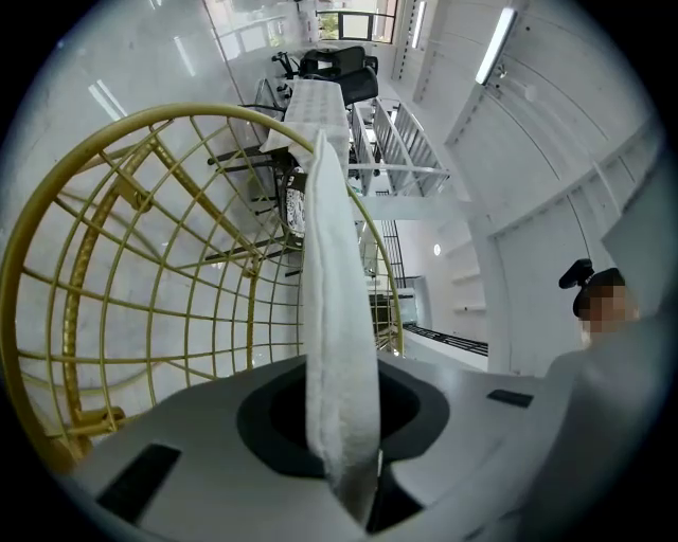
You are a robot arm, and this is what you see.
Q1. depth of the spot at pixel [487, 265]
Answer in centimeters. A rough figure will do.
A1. 154 centimetres.

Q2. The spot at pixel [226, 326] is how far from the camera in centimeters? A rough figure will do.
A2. 62 centimetres.

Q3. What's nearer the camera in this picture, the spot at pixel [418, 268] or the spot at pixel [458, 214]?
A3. The spot at pixel [458, 214].

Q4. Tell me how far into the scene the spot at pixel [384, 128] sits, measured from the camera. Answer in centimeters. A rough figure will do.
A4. 172 centimetres.

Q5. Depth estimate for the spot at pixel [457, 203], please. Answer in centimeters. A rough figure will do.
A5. 166 centimetres.

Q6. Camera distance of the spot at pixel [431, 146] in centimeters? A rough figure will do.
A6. 140 centimetres.

